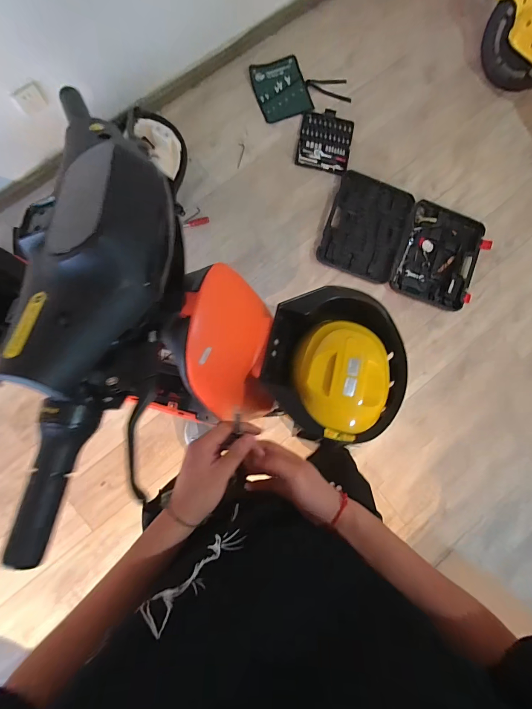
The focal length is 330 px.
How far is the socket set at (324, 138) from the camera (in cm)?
139.0
